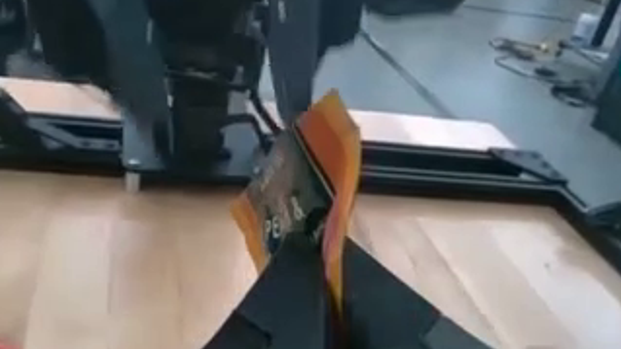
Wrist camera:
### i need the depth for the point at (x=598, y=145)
3.33m or so.

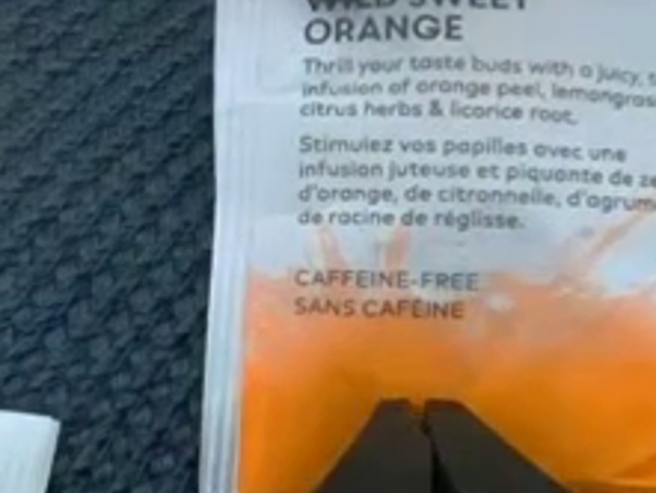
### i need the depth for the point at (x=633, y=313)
0.11m or so.

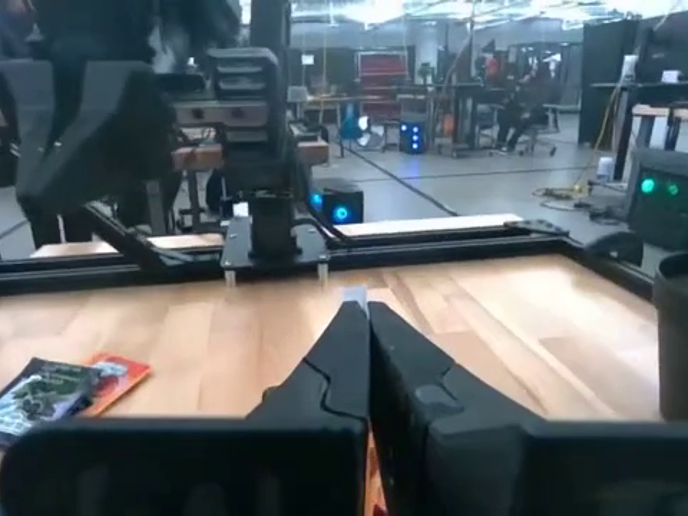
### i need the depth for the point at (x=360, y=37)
4.32m or so.

